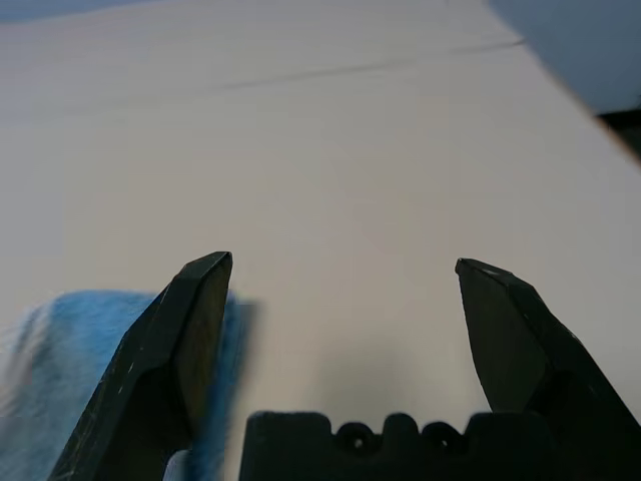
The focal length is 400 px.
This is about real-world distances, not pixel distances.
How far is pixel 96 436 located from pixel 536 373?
8.1 centimetres

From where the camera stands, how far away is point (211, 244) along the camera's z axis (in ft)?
0.846

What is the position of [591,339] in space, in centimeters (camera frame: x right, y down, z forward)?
(12.1, 4.3, 17.0)

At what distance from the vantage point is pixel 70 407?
7.04 inches

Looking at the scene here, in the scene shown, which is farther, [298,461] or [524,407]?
[524,407]

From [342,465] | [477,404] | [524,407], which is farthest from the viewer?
[477,404]

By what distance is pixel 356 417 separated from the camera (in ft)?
0.539

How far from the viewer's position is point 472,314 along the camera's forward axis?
0.114m

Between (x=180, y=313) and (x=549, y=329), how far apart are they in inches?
3.14

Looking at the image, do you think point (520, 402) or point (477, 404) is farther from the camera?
point (477, 404)

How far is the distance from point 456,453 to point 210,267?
0.072 m

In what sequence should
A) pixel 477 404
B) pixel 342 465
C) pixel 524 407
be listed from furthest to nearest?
pixel 477 404 > pixel 524 407 > pixel 342 465

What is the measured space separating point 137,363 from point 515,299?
0.084m

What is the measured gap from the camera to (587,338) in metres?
0.171

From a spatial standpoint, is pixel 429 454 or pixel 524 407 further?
pixel 524 407

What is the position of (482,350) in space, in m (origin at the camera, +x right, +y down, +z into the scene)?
(0.046, 0.030, 0.107)

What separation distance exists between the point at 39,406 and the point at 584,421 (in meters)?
0.213

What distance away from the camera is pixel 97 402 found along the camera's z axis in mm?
66

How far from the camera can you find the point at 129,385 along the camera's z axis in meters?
0.068

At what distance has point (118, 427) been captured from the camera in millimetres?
62

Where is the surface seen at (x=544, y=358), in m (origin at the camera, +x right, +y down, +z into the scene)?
(0.046, 0.024, 0.078)

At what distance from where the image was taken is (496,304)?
101mm

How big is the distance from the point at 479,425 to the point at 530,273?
162mm
